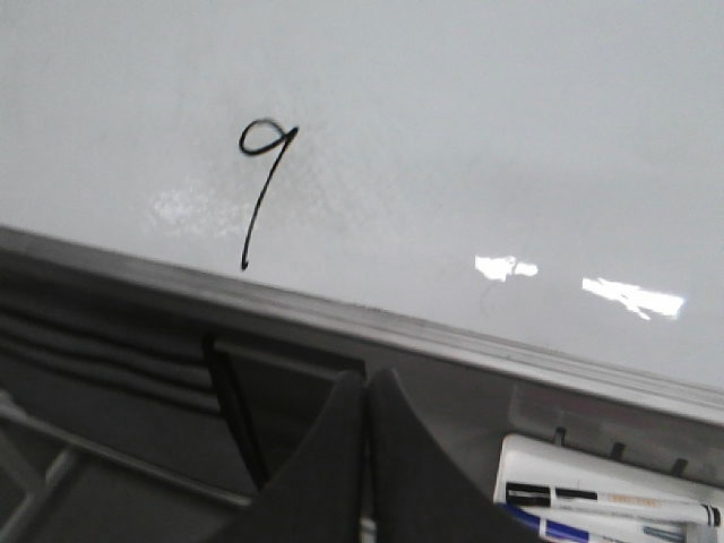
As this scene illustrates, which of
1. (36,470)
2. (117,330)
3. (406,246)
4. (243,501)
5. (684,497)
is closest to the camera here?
(406,246)

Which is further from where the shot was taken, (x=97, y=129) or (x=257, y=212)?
(x=97, y=129)

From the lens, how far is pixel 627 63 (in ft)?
0.965

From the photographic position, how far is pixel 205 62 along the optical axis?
37.5 cm

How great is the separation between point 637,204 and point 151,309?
1.310 ft

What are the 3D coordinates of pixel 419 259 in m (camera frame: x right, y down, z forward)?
(0.032, 0.000, 0.335)

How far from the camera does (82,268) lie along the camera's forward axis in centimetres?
41.0

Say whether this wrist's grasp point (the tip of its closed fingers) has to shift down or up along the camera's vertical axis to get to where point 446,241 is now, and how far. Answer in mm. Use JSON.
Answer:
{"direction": "up", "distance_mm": 43}

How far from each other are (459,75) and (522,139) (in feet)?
0.173

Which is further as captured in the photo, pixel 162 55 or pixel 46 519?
pixel 46 519

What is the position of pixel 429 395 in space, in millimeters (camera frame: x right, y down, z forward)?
(49, 107, 436)

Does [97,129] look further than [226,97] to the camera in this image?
Yes

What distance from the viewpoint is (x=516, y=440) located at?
0.426 meters

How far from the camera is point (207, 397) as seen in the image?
0.553 meters

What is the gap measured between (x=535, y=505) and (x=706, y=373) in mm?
174

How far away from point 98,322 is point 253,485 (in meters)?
0.269

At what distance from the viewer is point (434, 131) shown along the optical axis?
1.080 ft

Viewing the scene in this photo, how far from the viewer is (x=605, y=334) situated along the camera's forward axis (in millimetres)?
303

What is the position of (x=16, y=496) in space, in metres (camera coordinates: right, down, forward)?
(-0.706, 0.477, 1.123)

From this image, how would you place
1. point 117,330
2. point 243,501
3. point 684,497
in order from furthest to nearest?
point 243,501 → point 117,330 → point 684,497

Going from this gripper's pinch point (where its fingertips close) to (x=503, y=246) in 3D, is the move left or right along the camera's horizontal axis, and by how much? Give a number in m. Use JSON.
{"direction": "right", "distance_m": 0.078}

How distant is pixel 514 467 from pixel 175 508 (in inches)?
36.86

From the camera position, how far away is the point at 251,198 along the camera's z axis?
0.369 meters

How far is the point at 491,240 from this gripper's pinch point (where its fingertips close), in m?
0.220

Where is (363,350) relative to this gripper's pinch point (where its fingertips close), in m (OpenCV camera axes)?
(-0.003, 0.028, 0.249)

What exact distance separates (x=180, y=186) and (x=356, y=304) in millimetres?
151

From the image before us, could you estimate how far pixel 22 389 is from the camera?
2.382 ft
